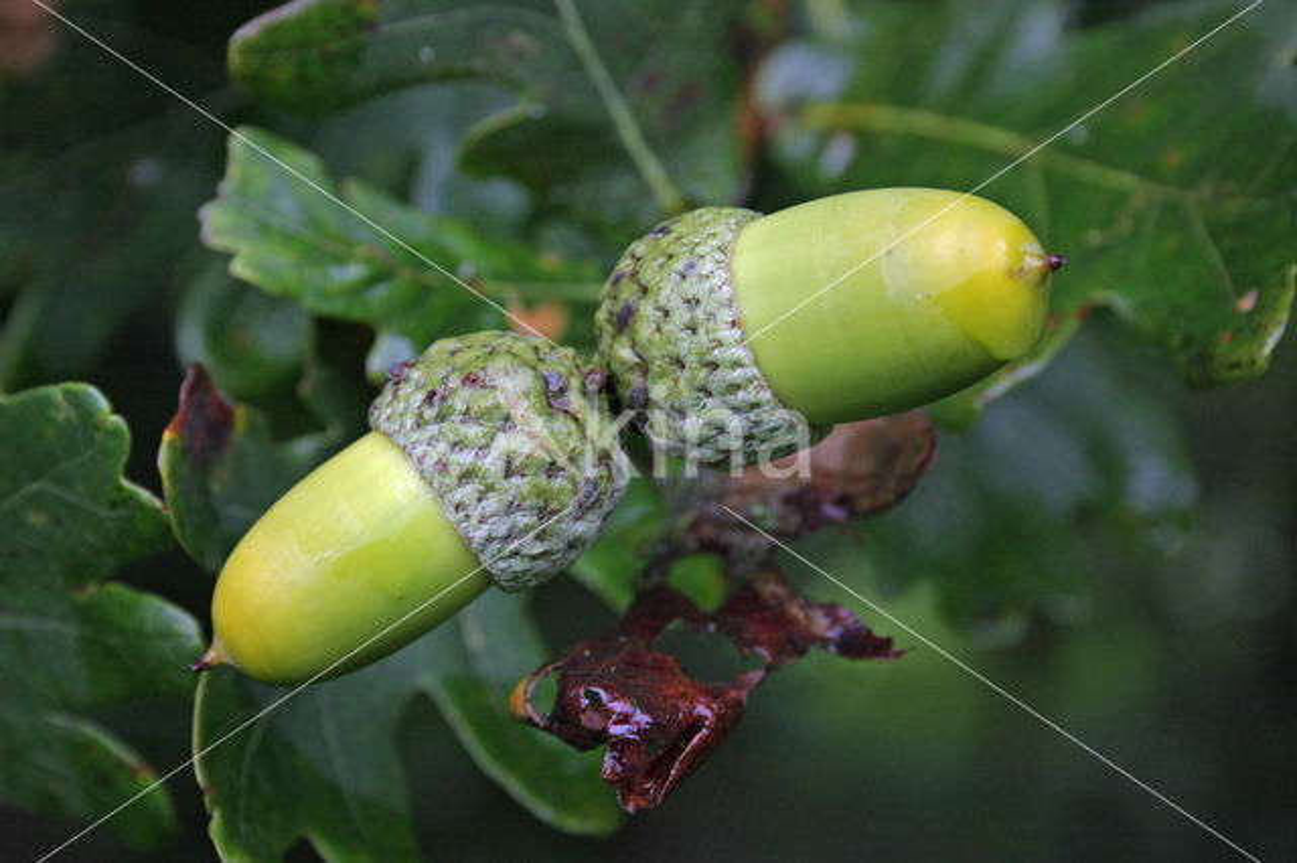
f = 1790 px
Operator: In terms of distance to the camera, which is greater: the acorn cap at (509,448) or point (73,163)?
Robot: point (73,163)
Operator: Do you think the green oak leaf at (369,258) or the brown dried leaf at (673,699) is closer to the camera?
Robot: the brown dried leaf
Operator: From the camera's point of view, which is nearer: the acorn at (815,315) or point (637,199)?
Robot: the acorn at (815,315)
Operator: What's the length of the vector from the green oak leaf at (369,258) to the brown dried leaf at (673,699) in centimetres?
Robot: roughly 4.9 centimetres
Operator: Give me the range from the camera to point (602,391). (in centimetres)
Robot: roughly 13.0 centimetres
Operator: What's the depth to point (740,432) in centimetres?
Robot: roughly 12.4 centimetres
